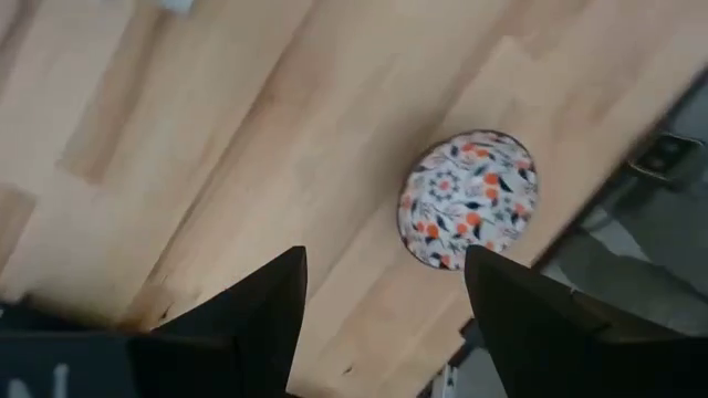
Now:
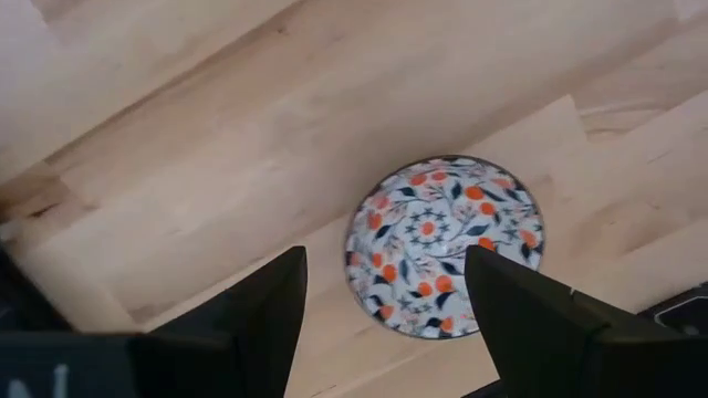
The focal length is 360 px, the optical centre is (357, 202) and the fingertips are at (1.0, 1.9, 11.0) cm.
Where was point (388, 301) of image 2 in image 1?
[443, 251]
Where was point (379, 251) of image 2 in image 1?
[419, 219]
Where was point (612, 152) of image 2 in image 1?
[554, 59]
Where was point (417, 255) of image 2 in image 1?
[445, 207]
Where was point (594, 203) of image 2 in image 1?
[556, 102]
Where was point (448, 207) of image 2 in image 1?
[452, 166]
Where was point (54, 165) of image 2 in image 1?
[155, 279]
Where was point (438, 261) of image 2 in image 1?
[462, 204]
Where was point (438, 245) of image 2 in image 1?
[457, 193]
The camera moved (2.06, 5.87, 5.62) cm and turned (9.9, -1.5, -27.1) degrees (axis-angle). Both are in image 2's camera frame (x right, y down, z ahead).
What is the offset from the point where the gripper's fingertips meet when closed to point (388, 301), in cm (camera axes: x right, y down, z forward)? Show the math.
Match in image 1: (443, 251)
Lens distortion: small
Corrected for the turn = (443, 251) rotated by (-9.9, 1.5, 27.1) degrees = (409, 353)
Shift in y = 353 - 301 = 52 px
Pixels from centre = 353 - 202 = 151 px
Depth = (focal length * move down - pixels from centre * move ahead) / shift = (360 * 5.87 - 151 * 5.62) / 52 = (2113.2 - 848.62) / 52 = 1264.58 / 52 = 24.3 cm
Right of the camera = (x - centre x) * depth / focal length = (388 - 357) * 24.3 / 360 = 2.1 cm
Down from the camera = (y - centre y) * depth / focal length = (301 - 202) * 24.3 / 360 = 6.7 cm
From the fingertips = (right, down, depth) - fingertips = (2.1, 6.7, 24.3) - (1.0, 1.9, 11.0) = (1.1, 4.8, 13.3) cm
Between the fingers? no
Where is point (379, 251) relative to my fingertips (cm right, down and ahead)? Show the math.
Match in image 1: (419, 219)
Lens distortion: small
Corrected for the turn = (419, 219) rotated by (-9.9, 1.5, 27.1) degrees = (401, 310)
Shift in y = 310 - 251 = 59 px
Pixels from centre = 310 - 202 = 108 px
Depth = (focal length * move down - pixels from centre * move ahead) / shift = (360 * 5.87 - 108 * 5.62) / 59 = (2113.2 - 606.96) / 59 = 1506.24 / 59 = 25.5 cm
Right of the camera = (x - centre x) * depth / focal length = (379 - 357) * 25.5 / 360 = 1.6 cm
Down from the camera = (y - centre y) * depth / focal length = (251 - 202) * 25.5 / 360 = 3.5 cm
From the fingertips = (right, down, depth) - fingertips = (1.6, 3.5, 25.5) - (1.0, 1.9, 11.0) = (0.6, 1.6, 14.5) cm
Between the fingers? no
